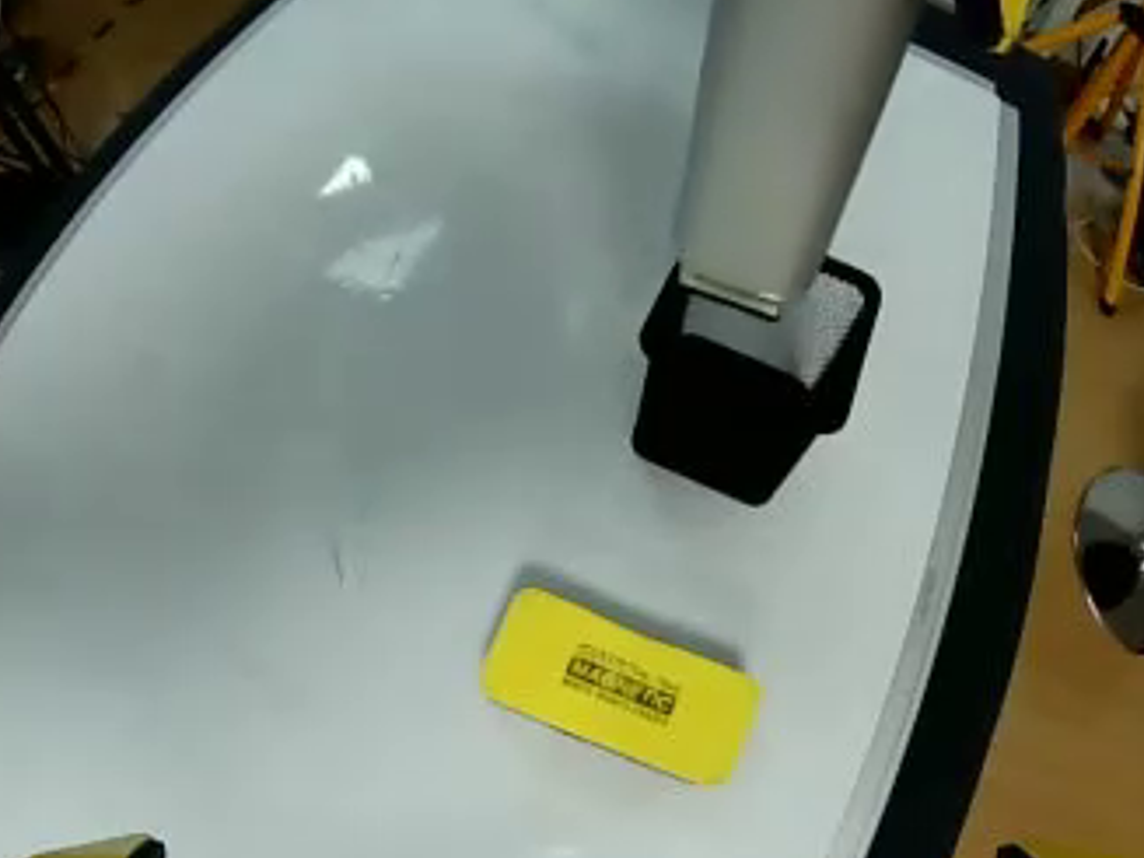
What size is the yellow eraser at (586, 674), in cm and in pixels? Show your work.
Physical span: about 10.8 cm
Edge pixels: (497, 638), (743, 739)
Apparent span = sqrt((743 - 497)^2 + (739 - 638)^2) = 266 px
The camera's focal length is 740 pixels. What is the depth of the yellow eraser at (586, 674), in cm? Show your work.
Depth = focal length * physical span / apparent span = 740 * 10.8 / 266 = 30.0 cm
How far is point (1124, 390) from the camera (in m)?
1.225
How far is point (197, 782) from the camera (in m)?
0.298
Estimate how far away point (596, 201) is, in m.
0.391
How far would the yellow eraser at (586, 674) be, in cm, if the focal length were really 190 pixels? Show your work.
Depth = focal length * physical span / apparent span = 190 * 10.8 / 266 = 7.7 cm
